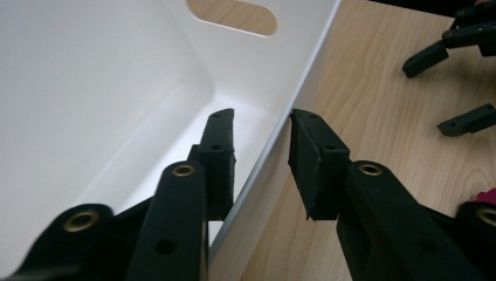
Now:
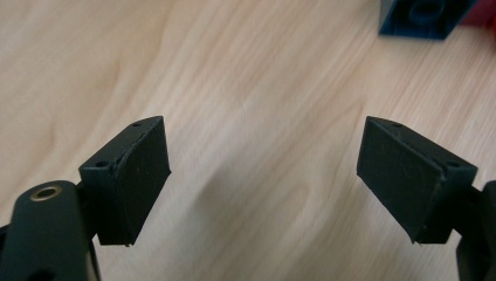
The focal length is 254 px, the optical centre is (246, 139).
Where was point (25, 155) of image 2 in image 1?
out of view
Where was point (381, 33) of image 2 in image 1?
out of view
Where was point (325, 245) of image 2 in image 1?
out of view
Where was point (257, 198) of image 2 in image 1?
out of view
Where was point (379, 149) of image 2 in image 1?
on the gripper
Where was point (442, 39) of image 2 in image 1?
out of view
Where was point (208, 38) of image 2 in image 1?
out of view
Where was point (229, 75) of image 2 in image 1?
out of view
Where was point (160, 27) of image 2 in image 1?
out of view
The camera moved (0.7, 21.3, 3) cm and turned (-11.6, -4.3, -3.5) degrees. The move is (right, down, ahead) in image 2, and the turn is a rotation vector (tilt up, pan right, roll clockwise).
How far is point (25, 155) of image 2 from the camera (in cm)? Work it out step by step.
Match in image 1: out of view, so can't triangulate
Depth by eye ≈ 13.5 cm
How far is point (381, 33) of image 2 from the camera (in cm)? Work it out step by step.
Match in image 1: out of view, so can't triangulate
Depth by eye ≈ 13.3 cm
